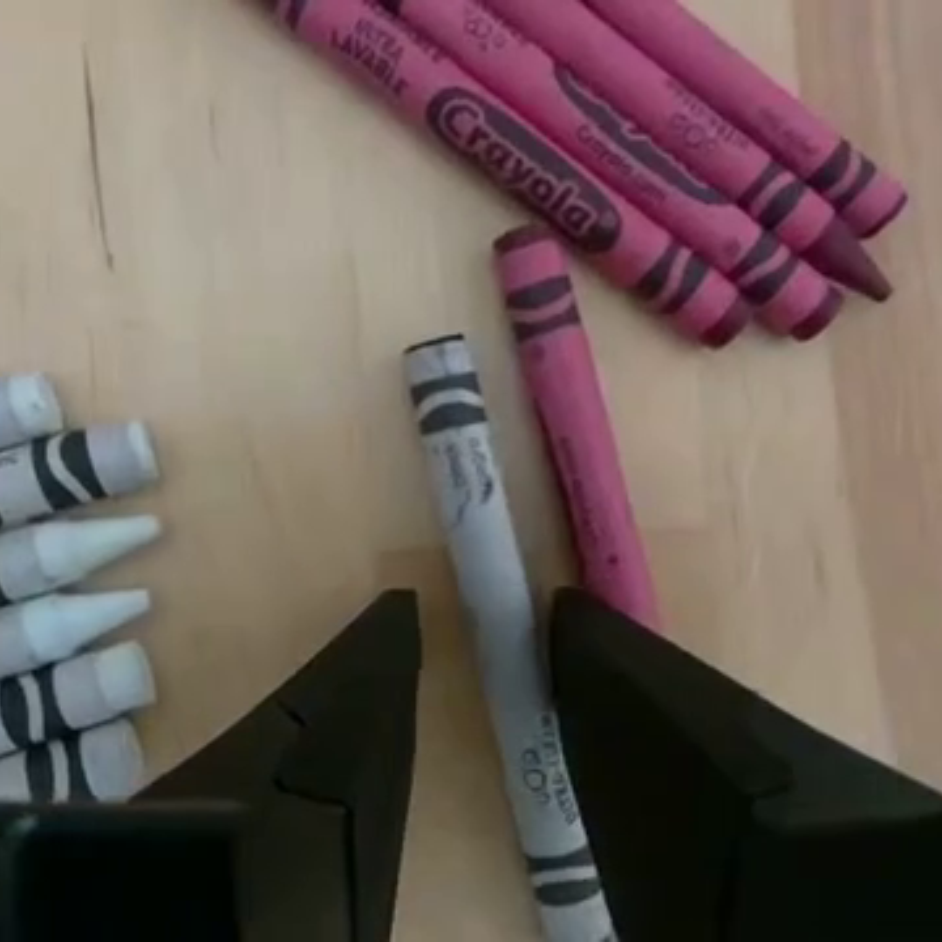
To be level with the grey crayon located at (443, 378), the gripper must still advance 0.6 cm.
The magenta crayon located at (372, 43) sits 7.3 cm from the gripper's fingertips.
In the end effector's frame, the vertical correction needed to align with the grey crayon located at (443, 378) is 3.0 cm up.
